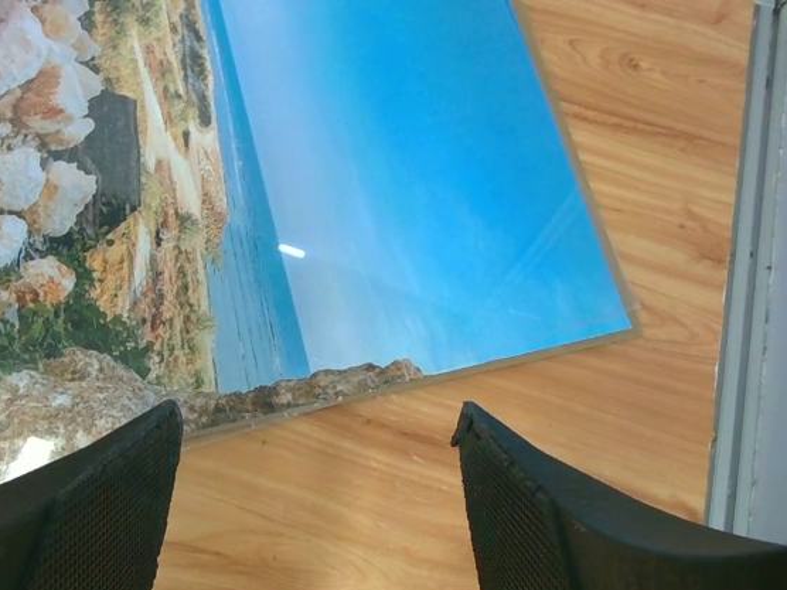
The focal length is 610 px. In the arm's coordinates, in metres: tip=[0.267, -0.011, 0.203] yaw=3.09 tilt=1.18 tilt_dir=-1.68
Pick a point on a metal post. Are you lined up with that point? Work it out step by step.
Metal post: pixel (739, 283)
Going straight down, the gripper lands at: (284, 477)
Error right in the image ≈ 0.302 m
Error up in the image ≈ 0.131 m
Image right, in the arm's axes = (cos(yaw), sin(yaw)) = (cos(3.09), sin(3.09)) = (-0.999, 0.052)
Image up, in the arm's axes = (-sin(yaw), cos(yaw)) = (-0.052, -0.999)
Move = error right × image right + error up × image up = 0.302 × (-0.999, 0.052) + 0.131 × (-0.052, -0.999) = (-0.309, -0.115) m
Target = tip + move = (0.267, -0.011) + (-0.309, -0.115) = (-0.042, -0.126) m
Distance to move = √((-0.309)² + (-0.115)²) = 0.330 m
Lined up (within 0.02 m)? 0.330 ≥ 0.02, so no
